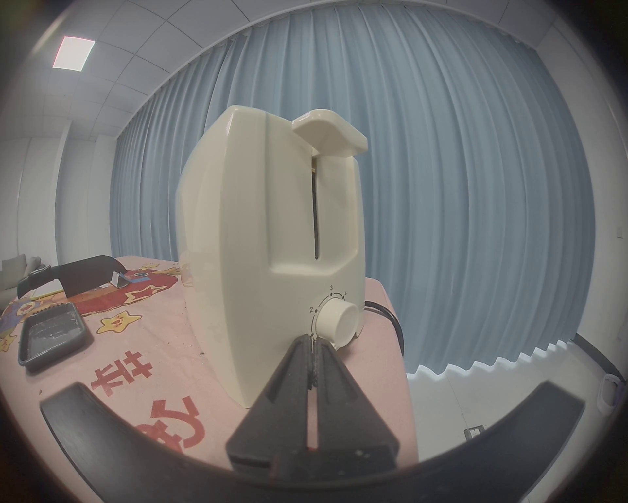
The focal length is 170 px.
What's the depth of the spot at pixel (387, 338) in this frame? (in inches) Somewhere near 5 inches.
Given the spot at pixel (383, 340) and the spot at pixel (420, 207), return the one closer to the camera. The closer one is the spot at pixel (383, 340).
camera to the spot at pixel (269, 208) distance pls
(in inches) The camera is 3 inches from the spot at pixel (269, 208).
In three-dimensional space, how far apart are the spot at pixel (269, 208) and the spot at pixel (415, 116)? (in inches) That's roughly 40 inches.
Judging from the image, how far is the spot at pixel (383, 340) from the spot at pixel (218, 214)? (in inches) ~6 inches
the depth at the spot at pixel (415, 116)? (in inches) Close to 25 inches.
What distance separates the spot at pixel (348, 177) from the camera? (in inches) Close to 5 inches.
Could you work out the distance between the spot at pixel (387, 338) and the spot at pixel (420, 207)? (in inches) About 31 inches, straight-line.
